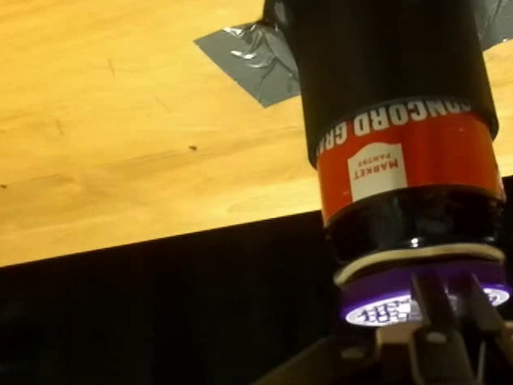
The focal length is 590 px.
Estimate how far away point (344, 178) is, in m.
0.22
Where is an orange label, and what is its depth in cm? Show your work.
Position in the image: (414, 143)
Opposite edges: (317, 168), (491, 144)
Size in pixels = sqrt((491 - 317)^2 + (168 - 144)^2) = 176 px
Physical size ≈ 6.7 cm
Depth = focal length * physical size / size in pixels = 590 * 6.7 / 176 = 22.5 cm
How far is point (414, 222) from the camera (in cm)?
20.5
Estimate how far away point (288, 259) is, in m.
0.73
